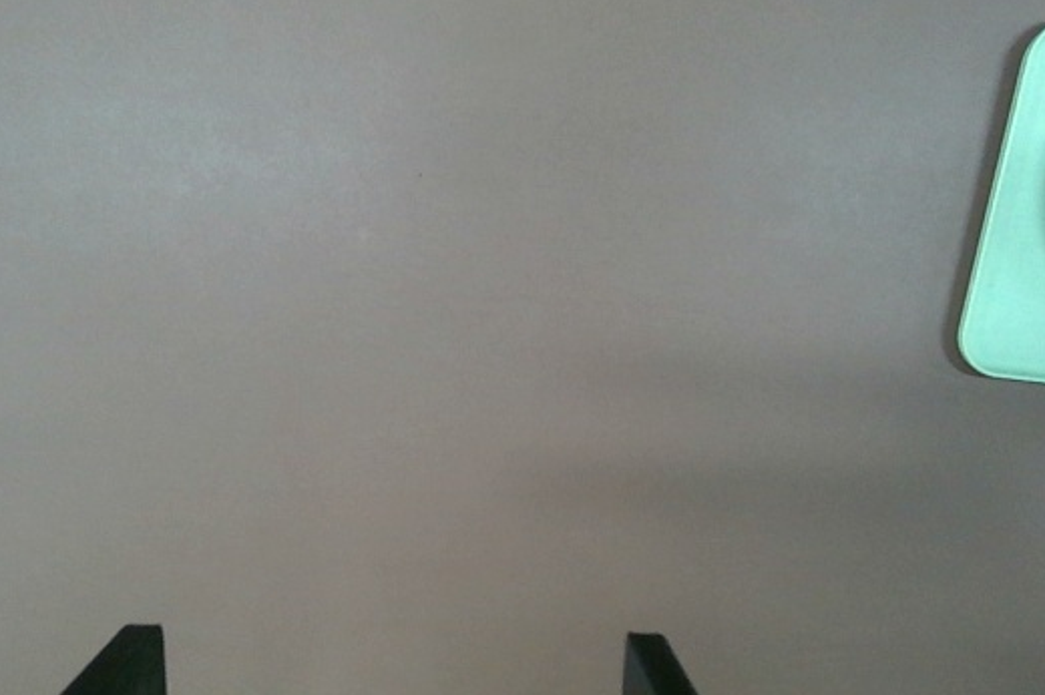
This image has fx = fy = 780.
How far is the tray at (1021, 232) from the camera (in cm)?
58.3
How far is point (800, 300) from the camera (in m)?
0.60
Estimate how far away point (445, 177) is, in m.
0.60
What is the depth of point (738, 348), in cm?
61.3
